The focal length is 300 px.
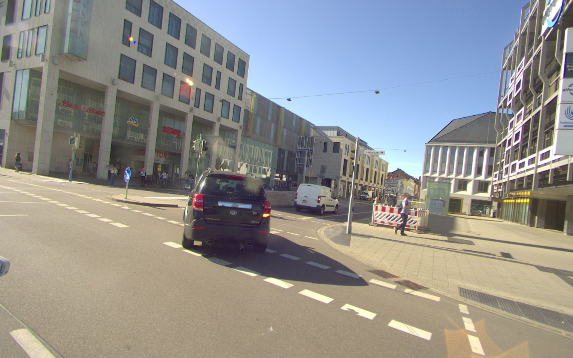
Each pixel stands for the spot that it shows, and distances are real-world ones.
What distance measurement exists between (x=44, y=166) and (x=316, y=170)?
55262 mm

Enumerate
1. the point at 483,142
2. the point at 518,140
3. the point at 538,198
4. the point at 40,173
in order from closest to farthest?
1. the point at 40,173
2. the point at 518,140
3. the point at 538,198
4. the point at 483,142

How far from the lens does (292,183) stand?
70869 millimetres

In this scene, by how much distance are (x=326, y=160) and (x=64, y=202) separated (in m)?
64.6

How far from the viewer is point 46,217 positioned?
7469mm

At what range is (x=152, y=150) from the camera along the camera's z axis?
115 feet

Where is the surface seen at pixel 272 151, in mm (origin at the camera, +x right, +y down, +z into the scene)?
(-2974, -5588, 62587)

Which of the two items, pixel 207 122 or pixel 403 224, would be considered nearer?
pixel 403 224

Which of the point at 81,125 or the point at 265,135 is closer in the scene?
the point at 81,125

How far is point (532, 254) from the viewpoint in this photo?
10696 millimetres

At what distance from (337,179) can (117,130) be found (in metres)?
48.1

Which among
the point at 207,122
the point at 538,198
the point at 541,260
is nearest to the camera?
the point at 541,260

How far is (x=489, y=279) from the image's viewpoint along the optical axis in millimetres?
6790

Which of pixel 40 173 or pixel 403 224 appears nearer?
pixel 403 224

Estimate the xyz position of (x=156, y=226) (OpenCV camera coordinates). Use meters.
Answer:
(-3.58, 1.27, 8.15)

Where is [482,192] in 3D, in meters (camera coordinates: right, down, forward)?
(37.19, 2.53, 56.07)

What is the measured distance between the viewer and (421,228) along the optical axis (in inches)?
572

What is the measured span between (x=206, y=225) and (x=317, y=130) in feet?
243

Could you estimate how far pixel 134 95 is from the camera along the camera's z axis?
32735 mm

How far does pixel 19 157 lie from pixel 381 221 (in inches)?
1182

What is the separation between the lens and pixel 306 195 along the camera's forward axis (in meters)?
18.0

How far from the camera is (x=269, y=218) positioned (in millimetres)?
6149

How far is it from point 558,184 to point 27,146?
4412 centimetres
